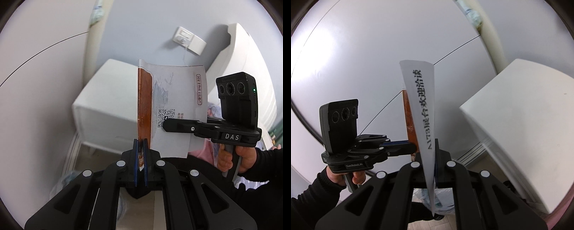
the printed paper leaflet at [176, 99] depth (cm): 15.4
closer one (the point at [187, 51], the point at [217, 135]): point at [217, 135]
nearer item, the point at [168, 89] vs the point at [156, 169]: point at [156, 169]
